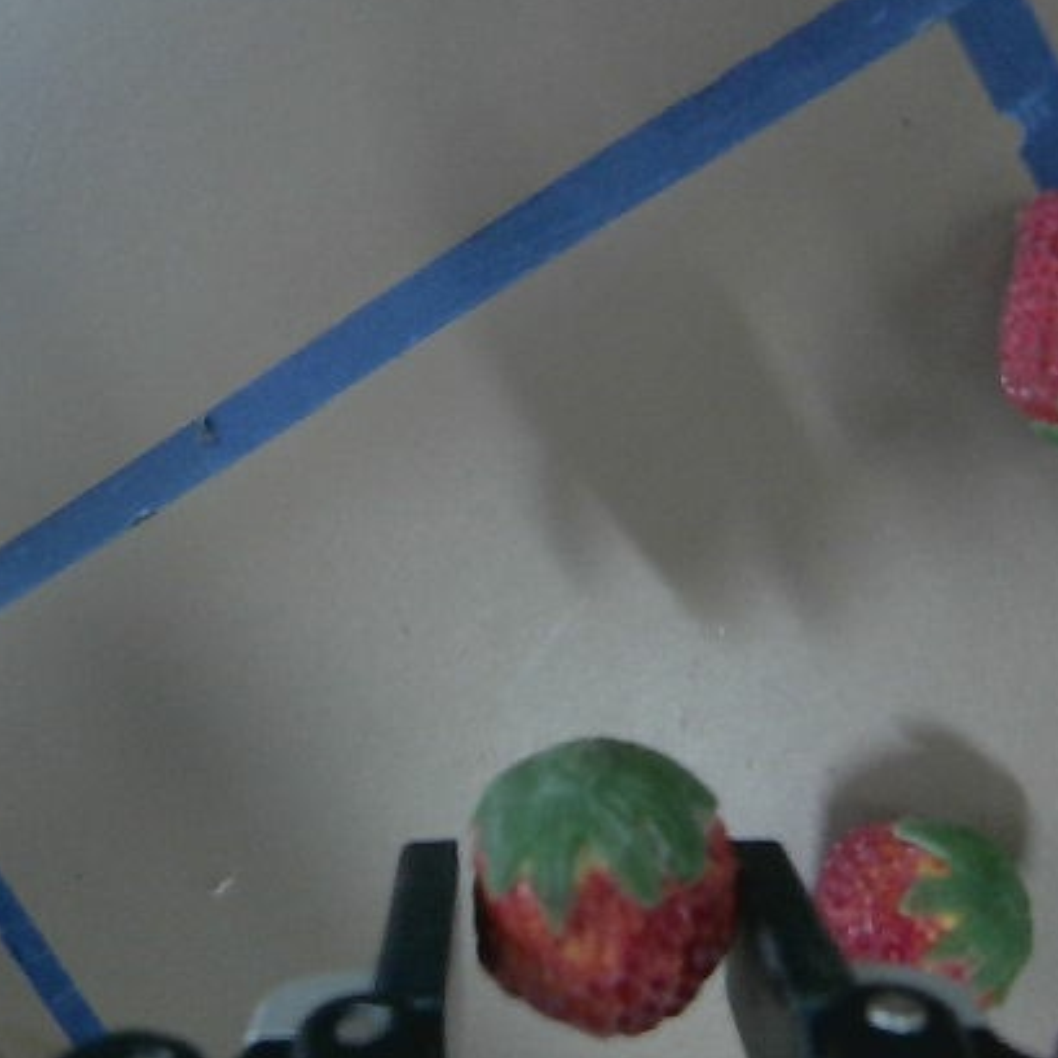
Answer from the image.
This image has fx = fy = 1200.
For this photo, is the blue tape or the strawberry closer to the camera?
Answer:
The strawberry.
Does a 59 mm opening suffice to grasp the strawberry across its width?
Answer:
Yes.
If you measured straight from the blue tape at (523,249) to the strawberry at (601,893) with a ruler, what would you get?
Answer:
99 mm.
